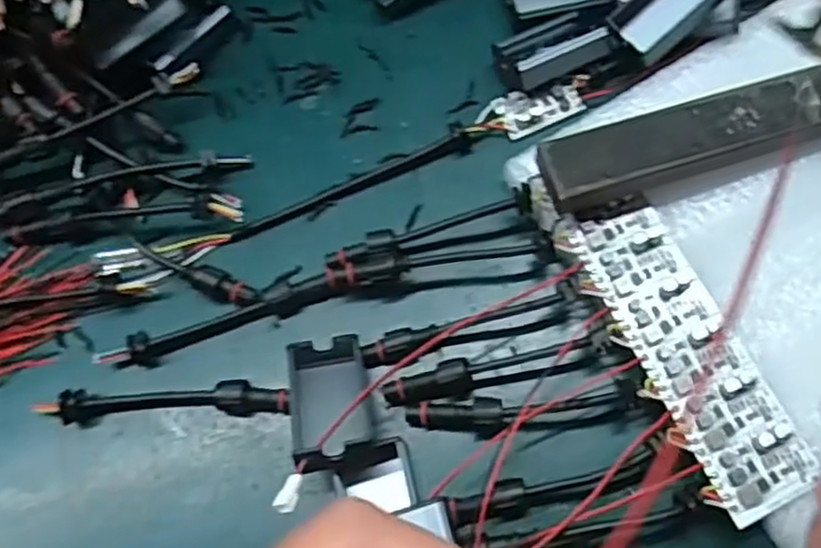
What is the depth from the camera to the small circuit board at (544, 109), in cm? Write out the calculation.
Opposite edges: (503, 126), (580, 95)
Real size across the view ≈ 4.0 cm
Size in the image = √((580 - 503)² + (126 - 95)²) = 83 px
Focal length ≈ 740 px
Distance = focal length · real size / size in the image = 740 · 4.0 / 83 = 35.7 cm
